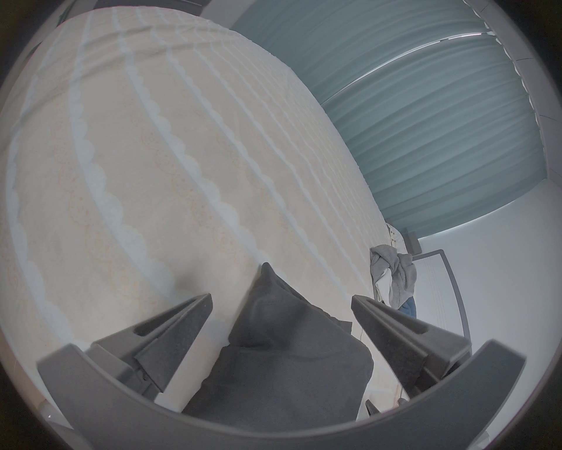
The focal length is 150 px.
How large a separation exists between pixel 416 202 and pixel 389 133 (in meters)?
0.728

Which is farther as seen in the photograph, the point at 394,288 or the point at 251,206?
the point at 394,288

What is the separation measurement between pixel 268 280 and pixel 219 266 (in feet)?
0.154

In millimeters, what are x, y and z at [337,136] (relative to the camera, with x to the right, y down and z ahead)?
(355, -553, 831)

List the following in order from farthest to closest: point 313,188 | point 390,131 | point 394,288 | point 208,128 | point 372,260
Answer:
point 390,131, point 372,260, point 394,288, point 313,188, point 208,128

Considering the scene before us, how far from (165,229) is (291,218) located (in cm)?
14.8

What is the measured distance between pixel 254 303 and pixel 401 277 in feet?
1.641

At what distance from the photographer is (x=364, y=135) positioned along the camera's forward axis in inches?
45.09

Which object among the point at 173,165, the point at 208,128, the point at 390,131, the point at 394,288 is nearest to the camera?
the point at 173,165

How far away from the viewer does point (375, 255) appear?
1.507 feet

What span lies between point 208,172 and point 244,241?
7.6 centimetres

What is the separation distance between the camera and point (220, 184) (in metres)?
0.142

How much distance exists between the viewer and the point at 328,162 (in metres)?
0.435

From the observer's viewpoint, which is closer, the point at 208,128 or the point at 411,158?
the point at 208,128

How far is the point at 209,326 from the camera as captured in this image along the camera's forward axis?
3.73 inches

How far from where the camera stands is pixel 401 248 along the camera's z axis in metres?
0.948

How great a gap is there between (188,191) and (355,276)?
347 millimetres

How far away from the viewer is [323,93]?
3.584 feet

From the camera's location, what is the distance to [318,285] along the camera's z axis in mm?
203

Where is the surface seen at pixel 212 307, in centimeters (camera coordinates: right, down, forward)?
(-5.2, 6.3, 10.2)

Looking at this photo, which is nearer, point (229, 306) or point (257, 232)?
point (229, 306)

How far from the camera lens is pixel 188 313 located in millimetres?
64

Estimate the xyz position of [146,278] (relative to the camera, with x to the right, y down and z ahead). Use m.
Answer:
(-0.088, 0.035, 0.077)
